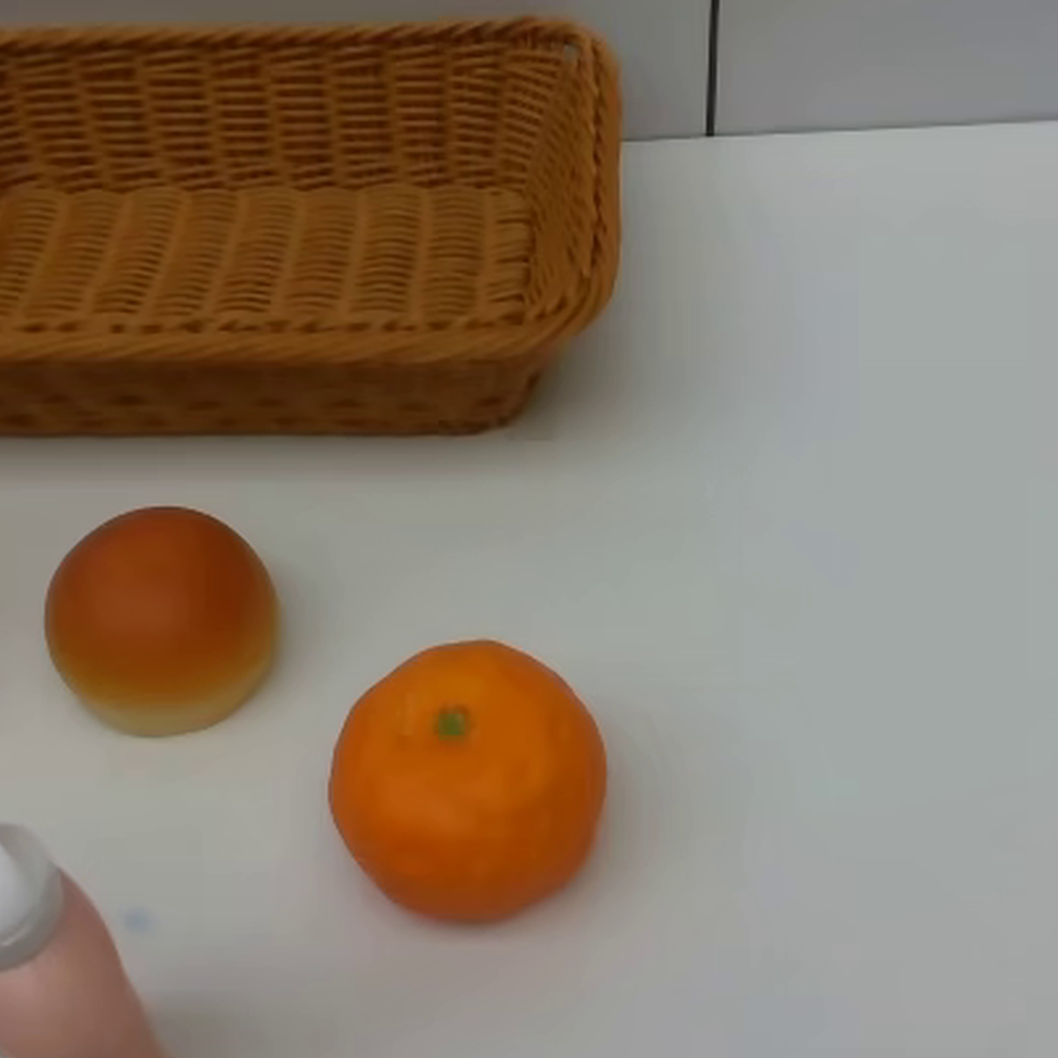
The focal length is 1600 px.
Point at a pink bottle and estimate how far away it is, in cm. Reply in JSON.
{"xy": [30, 967], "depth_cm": 31.9}
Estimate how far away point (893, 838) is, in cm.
44.6
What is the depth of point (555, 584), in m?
0.514
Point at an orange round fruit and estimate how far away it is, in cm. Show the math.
Position in the image: (465, 775)
Edges: (388, 678), (554, 891)
Apparent span = √((554 - 388)² + (891 - 678)²) = 270 px
Real span ≈ 7.1 cm
Distance = focal length × real span / apparent span = 1600 × 7.1 / 270 = 42.1 cm
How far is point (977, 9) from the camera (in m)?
0.644
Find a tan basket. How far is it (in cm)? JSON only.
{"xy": [30, 232], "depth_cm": 64.1}
